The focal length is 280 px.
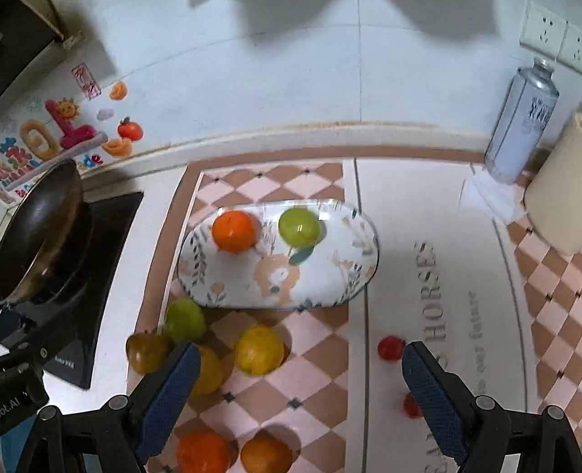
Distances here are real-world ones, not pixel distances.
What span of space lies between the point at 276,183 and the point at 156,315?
0.286 meters

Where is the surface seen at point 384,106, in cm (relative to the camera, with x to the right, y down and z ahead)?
(15.6, -22.5, 42.4)

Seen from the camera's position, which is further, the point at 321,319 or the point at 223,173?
the point at 223,173

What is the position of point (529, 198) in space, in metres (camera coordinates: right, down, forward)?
(0.409, -0.081, 0.352)

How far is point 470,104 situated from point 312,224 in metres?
0.362

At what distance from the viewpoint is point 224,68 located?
0.380m

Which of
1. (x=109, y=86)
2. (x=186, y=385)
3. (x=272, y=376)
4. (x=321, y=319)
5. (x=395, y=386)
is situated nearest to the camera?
(x=186, y=385)

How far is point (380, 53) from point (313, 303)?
37.2 centimetres

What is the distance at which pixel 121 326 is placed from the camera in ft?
1.217

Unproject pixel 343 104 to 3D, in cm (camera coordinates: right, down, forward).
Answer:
(8.5, -22.5, 43.2)

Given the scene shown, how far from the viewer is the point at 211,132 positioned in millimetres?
496

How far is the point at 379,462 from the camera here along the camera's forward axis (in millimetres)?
225

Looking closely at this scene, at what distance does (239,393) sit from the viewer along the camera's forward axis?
0.296 m

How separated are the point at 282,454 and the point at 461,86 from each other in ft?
1.882

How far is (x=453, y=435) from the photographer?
5.6 cm

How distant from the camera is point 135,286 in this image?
1.334ft

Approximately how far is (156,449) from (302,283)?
30.0 cm

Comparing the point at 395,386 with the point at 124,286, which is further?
the point at 124,286

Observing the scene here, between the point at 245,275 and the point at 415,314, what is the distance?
22.9 centimetres

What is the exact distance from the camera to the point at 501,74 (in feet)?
1.010

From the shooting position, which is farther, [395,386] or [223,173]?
[223,173]

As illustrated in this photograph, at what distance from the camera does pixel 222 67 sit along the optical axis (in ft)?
1.240

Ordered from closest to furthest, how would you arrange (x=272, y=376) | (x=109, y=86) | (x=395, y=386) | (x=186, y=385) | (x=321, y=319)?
(x=186, y=385), (x=395, y=386), (x=272, y=376), (x=321, y=319), (x=109, y=86)
